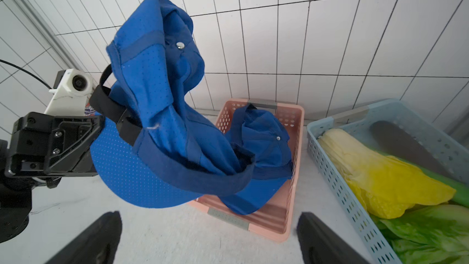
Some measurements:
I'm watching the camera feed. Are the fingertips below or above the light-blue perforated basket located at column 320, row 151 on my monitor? below
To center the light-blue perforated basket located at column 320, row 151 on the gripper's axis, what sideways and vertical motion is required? right: 0.235m; down: 0.148m
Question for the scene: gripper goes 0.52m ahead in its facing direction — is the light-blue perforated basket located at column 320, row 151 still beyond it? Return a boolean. false
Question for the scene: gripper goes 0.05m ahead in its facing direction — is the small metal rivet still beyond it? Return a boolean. true
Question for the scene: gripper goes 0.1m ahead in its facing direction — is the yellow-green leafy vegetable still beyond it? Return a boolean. true
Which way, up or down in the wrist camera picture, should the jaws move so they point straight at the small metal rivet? up
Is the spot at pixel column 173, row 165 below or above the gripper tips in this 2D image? above
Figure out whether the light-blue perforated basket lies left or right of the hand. right
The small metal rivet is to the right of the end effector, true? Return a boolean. false
